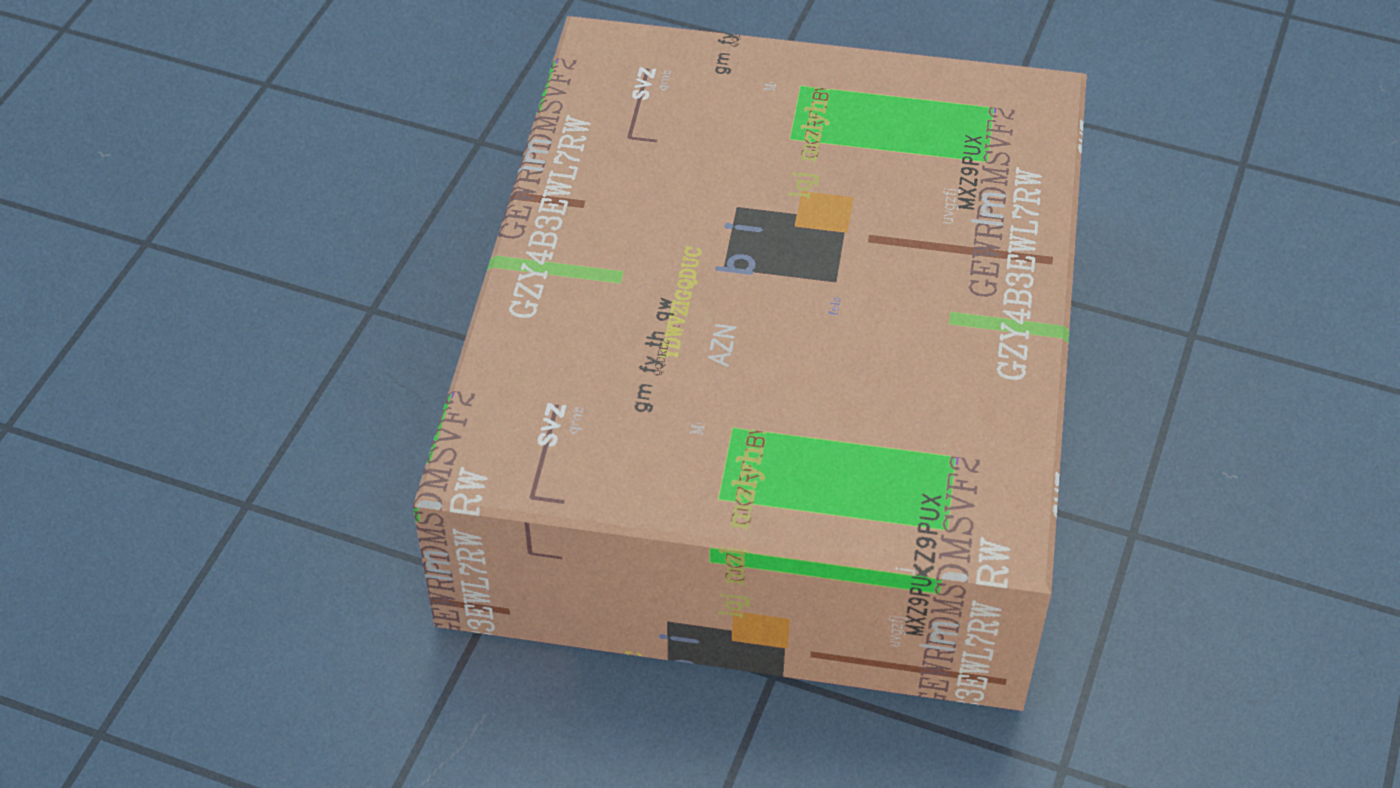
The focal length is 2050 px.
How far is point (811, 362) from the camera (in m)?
0.250
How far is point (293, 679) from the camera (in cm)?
25.2
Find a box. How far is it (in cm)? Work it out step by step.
Location: (769, 365)
Endpoints: (475, 309), (1064, 393)
Apparent size = √((1064 − 475)² + (393 − 309)²) = 595 px
Physical size ≈ 7.3 cm
Distance from the camera = focal length × physical size / apparent size = 2050 × 7.3 / 595 = 25.2 cm
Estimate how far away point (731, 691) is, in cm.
25.1
